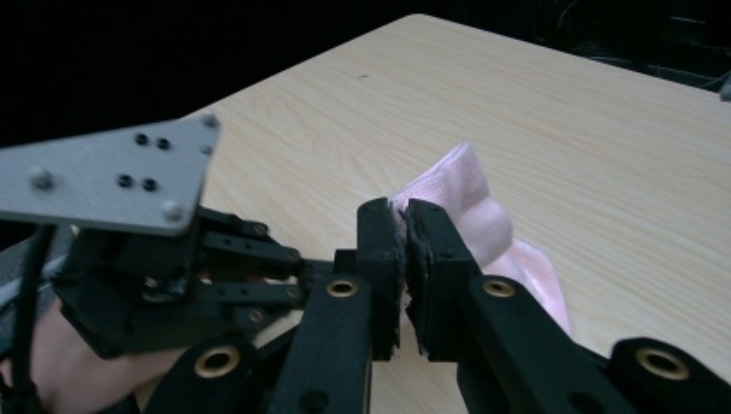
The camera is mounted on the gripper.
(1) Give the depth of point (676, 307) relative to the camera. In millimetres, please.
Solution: Approximately 248 millimetres.
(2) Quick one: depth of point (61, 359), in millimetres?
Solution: It's about 154 millimetres away.
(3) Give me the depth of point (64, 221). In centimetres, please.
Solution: About 11.6 centimetres from the camera.
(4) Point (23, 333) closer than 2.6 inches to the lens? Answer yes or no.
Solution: No.
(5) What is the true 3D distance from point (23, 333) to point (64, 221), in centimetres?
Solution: About 5.3 centimetres.
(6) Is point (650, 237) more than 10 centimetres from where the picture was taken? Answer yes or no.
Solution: Yes.
